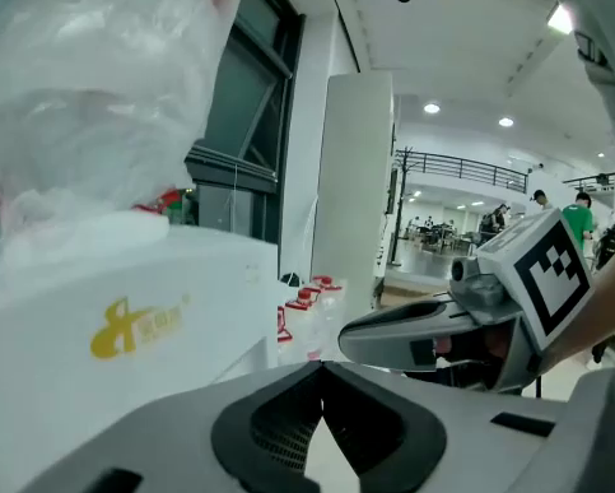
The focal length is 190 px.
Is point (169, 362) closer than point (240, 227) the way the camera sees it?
Yes

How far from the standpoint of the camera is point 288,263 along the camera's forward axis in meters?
1.366

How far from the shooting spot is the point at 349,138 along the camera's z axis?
44.12 inches

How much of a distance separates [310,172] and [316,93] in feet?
1.897

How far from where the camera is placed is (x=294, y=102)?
4.043ft

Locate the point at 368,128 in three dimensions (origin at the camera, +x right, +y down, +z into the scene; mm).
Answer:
(362, -734, 1066)

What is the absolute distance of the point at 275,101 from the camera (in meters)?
1.210

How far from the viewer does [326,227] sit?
123.6 cm

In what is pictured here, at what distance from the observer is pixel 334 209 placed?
47.47 inches

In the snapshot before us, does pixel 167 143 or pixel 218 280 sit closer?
pixel 218 280

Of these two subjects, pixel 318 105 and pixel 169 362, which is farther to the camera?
pixel 318 105

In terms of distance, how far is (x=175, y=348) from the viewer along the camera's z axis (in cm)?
9.8

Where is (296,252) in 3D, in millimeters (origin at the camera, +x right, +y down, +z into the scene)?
(-80, 43, 1335)

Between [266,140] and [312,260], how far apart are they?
898mm

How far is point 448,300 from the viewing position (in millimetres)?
138

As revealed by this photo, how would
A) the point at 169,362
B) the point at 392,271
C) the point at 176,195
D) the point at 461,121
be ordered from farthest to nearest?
the point at 461,121 > the point at 392,271 > the point at 176,195 > the point at 169,362

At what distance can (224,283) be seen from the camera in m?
0.138

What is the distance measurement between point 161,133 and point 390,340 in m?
0.256

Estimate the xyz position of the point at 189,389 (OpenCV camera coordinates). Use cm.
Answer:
(-8.7, 9.9, 10.4)

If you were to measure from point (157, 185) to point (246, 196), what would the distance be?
129.2cm

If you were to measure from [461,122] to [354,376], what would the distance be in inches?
314.03

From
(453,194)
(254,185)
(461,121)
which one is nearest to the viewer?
(254,185)

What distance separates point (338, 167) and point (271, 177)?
43.0cm
